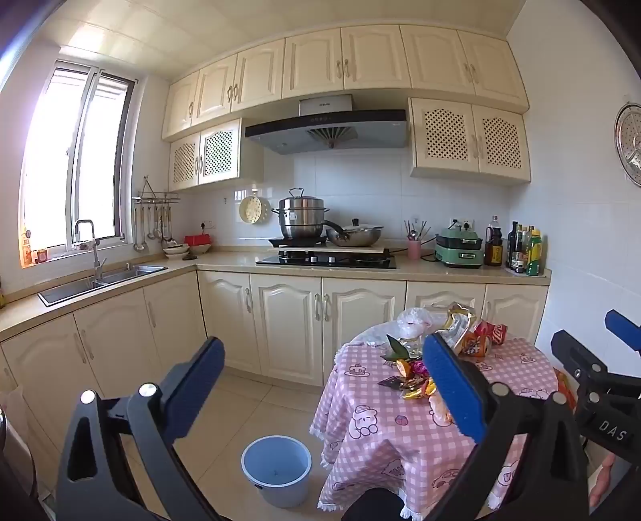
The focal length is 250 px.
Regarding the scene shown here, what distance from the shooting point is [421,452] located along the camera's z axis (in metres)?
0.284

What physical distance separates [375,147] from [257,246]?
116.0 centimetres

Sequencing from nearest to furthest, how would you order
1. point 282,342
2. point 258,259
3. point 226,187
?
point 282,342 < point 258,259 < point 226,187

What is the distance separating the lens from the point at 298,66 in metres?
1.136

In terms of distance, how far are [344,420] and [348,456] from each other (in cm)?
9.2

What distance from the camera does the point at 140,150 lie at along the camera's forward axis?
1344 mm

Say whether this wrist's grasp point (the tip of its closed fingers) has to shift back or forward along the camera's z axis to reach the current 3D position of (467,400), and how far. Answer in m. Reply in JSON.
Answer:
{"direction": "back", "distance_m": 0.057}

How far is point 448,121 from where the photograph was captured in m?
1.096

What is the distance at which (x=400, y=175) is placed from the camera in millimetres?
1531

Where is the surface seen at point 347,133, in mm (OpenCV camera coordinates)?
(142, -787, 1286)

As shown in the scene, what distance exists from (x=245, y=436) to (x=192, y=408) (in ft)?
4.136

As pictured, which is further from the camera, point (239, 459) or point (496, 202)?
point (496, 202)

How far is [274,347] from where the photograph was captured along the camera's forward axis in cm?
136.4

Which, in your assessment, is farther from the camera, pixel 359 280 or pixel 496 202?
pixel 496 202

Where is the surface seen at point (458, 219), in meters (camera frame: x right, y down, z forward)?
(0.921, -0.336, 1.471)

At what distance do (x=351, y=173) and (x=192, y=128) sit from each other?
1.254 m

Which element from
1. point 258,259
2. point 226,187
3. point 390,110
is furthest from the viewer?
point 226,187

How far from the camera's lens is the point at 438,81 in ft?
3.141

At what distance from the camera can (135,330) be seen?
937mm

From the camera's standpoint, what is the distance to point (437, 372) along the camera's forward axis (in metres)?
0.102

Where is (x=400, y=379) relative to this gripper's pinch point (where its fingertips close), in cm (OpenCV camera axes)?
(16.6, 20.0, 34.0)

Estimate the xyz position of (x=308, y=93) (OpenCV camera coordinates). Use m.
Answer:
(-0.082, -1.008, 1.169)

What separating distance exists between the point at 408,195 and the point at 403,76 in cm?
79.2

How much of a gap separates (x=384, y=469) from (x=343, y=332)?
87.0cm

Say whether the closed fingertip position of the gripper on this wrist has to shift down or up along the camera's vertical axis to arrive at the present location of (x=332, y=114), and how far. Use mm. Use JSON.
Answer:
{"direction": "up", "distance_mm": 829}

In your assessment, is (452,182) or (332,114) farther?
(452,182)

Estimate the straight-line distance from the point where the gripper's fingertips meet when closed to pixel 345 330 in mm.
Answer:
1136
